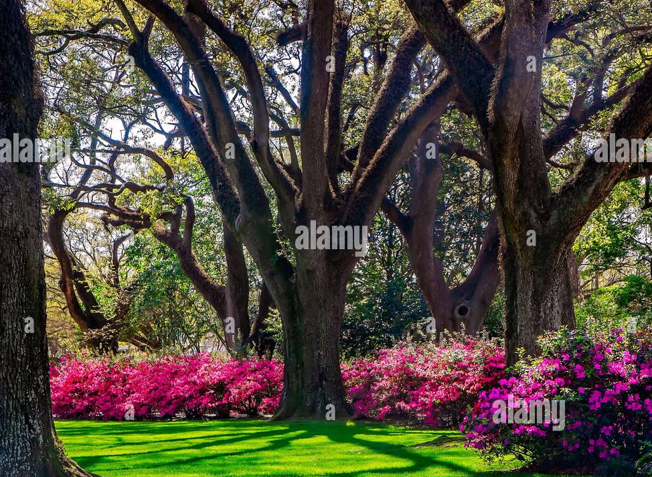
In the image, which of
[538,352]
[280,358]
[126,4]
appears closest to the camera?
[538,352]

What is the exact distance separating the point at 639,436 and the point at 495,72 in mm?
5029

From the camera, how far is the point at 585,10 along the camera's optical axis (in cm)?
1506

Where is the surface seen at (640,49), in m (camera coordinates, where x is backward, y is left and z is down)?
(-16.14, -6.05, -3.61)

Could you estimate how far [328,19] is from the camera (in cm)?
1492

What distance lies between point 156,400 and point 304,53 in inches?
407

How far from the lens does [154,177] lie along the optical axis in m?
26.6

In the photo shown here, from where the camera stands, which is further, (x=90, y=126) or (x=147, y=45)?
(x=90, y=126)

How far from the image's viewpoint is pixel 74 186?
918 inches

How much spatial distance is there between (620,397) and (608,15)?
9.10 m

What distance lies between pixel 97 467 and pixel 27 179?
4.07 m

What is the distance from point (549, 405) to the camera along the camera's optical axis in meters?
8.93

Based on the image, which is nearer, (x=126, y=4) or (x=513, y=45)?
(x=513, y=45)

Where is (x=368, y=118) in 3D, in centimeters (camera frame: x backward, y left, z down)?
(-1708, -87, -244)

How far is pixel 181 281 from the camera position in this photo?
33.9 m

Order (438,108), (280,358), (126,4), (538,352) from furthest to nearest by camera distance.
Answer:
(280,358)
(126,4)
(438,108)
(538,352)

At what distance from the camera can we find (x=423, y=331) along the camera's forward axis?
22.2 meters

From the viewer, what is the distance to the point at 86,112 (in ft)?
69.3

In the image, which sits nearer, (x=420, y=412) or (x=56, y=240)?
(x=420, y=412)

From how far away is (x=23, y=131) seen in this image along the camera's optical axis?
8111mm

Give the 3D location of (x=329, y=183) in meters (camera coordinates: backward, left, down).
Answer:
(-16.33, -0.06, -1.06)

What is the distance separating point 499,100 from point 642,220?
18.6m

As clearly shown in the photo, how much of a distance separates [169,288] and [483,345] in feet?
70.7
